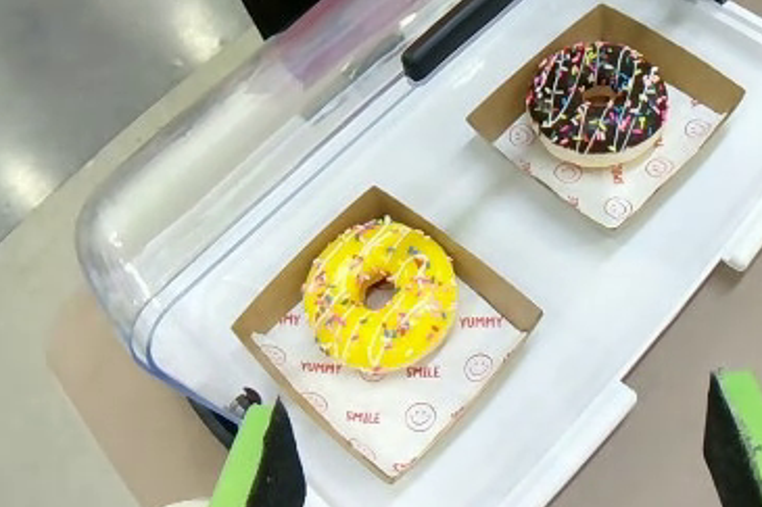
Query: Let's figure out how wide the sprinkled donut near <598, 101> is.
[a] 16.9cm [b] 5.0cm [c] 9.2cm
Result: c
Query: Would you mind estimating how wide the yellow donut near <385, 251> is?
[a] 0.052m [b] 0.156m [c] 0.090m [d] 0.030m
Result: c
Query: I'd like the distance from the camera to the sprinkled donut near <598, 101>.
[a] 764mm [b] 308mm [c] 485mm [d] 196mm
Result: c
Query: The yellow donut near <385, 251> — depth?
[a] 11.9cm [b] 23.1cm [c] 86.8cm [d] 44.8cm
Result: d
